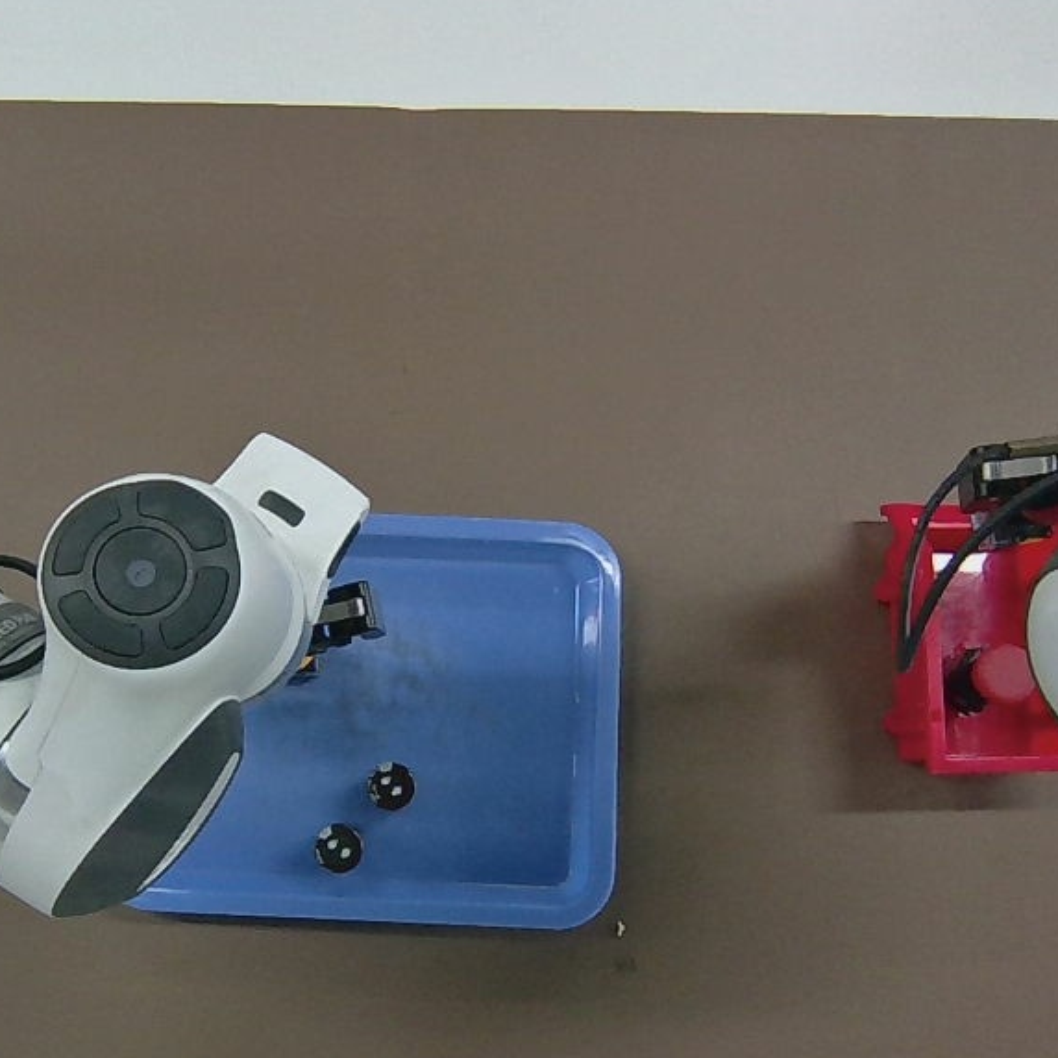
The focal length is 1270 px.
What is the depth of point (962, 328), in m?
0.88
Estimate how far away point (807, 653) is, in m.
0.85
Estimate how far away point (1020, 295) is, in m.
0.89
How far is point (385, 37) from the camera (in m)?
0.91
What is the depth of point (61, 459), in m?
0.88
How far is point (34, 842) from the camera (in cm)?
46.7
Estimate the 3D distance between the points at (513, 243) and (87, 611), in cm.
56.0
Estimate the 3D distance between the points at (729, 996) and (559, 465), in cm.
37.4
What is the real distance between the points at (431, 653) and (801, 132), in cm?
45.3
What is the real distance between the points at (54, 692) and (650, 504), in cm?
52.9
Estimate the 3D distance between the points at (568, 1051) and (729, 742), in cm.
23.0
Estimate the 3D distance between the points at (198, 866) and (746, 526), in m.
0.44
